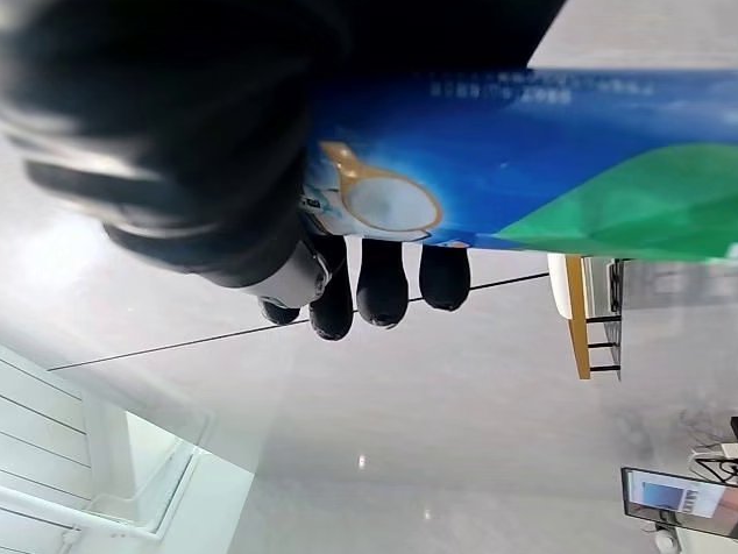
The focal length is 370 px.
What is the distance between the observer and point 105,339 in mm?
986

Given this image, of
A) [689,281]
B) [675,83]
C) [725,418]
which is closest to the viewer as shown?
[675,83]

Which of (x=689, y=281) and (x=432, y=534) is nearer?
(x=689, y=281)

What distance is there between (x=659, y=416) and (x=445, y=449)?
53.9 cm

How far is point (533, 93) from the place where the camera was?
80 millimetres

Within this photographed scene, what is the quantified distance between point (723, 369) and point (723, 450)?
302 mm

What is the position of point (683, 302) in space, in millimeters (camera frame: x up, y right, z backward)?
(-36, 440, -534)

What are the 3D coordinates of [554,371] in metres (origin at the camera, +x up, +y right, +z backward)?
(-0.184, 0.358, -0.720)

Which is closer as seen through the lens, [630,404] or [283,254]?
[283,254]

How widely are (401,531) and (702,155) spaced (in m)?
1.485

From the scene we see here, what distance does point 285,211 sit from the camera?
88 mm

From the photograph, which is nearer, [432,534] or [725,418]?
[725,418]

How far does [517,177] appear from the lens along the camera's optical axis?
0.090 meters

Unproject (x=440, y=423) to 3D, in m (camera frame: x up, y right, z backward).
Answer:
(-0.388, 0.190, -0.966)

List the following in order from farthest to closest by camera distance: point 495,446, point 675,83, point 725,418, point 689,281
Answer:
point 495,446
point 725,418
point 689,281
point 675,83

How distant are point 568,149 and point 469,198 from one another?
0.074 feet

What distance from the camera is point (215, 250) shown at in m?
0.079

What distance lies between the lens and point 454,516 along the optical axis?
123.0 centimetres

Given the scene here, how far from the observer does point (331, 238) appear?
0.378 ft

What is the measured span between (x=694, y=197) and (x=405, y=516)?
147.9 centimetres

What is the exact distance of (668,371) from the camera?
0.645 m

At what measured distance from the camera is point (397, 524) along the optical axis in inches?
50.00

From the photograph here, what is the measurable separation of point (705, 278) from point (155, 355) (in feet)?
3.809
